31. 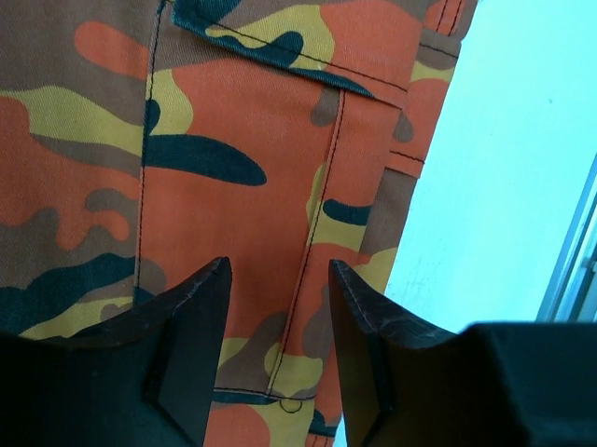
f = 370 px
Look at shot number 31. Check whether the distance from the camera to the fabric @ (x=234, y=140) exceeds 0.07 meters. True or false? true
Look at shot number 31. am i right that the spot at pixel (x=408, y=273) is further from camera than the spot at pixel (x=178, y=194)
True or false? true
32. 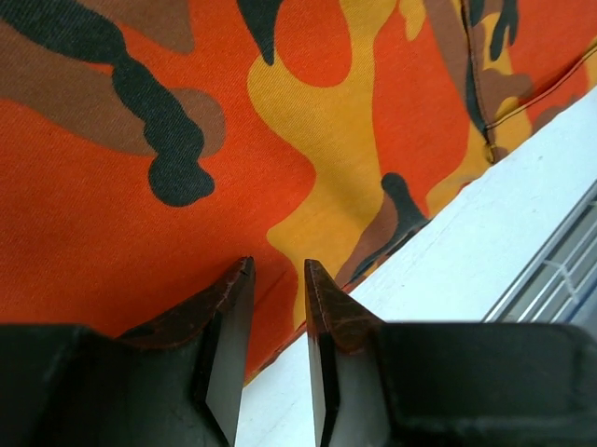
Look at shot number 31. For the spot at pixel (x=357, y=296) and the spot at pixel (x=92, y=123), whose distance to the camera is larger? the spot at pixel (x=92, y=123)
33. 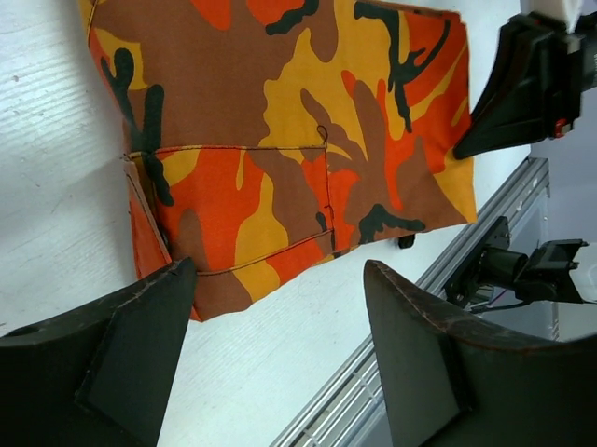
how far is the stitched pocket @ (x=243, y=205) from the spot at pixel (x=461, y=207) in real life 0.283 meters
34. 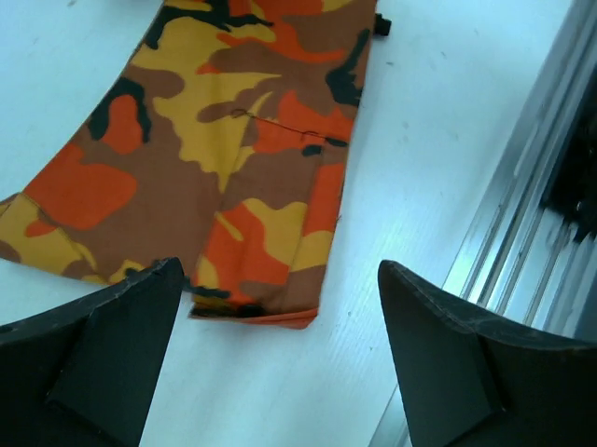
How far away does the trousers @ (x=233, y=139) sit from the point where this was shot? 0.327 meters
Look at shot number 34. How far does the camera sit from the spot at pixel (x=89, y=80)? 0.372 meters
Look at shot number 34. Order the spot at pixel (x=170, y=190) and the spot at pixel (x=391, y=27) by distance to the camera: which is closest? the spot at pixel (x=170, y=190)
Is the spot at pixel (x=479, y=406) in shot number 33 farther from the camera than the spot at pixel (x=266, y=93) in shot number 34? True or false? false
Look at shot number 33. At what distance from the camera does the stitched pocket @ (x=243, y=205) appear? 0.232 meters
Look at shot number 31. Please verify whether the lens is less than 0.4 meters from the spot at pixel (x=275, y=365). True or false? true
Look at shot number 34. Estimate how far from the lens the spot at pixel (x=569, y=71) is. 0.395 meters
